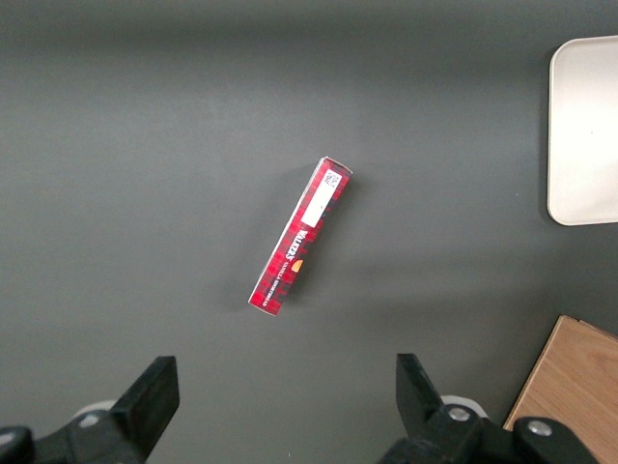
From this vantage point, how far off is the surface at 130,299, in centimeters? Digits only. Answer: 58.2
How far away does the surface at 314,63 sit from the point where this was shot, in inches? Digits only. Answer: 21.0
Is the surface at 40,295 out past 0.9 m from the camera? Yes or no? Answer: No
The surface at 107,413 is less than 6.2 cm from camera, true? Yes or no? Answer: No
